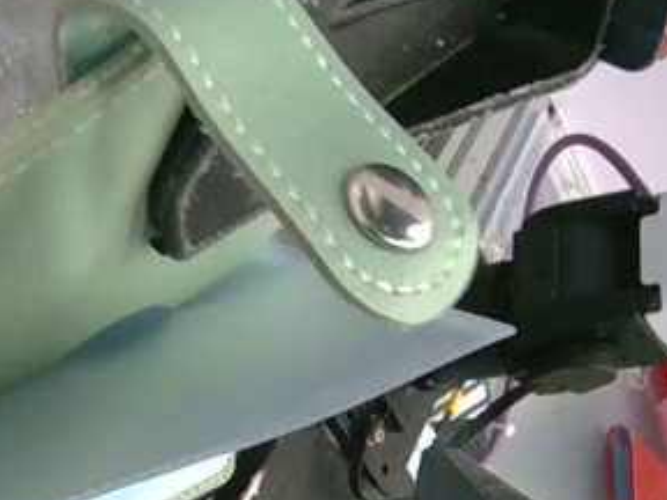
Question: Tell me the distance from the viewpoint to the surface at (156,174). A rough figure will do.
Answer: Looks like 13 cm.

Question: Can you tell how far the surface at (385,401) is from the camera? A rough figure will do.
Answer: Maybe 53 cm.

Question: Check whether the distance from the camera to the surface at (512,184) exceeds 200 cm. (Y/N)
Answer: N

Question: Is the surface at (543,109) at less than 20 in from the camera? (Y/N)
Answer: N

